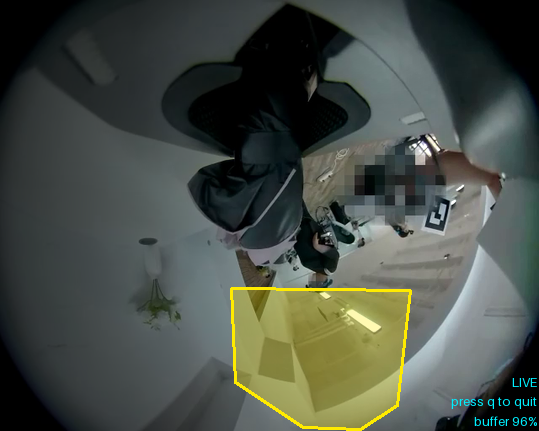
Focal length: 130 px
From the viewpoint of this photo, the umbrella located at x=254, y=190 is 9 centimetres away.
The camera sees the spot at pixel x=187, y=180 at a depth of 22 centimetres.
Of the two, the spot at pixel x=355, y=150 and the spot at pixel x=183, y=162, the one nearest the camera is the spot at pixel x=183, y=162.
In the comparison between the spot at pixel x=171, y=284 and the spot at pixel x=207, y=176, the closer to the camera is the spot at pixel x=207, y=176.
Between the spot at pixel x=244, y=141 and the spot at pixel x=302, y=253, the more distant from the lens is the spot at pixel x=302, y=253.
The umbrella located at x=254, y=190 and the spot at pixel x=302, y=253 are 148 centimetres apart.
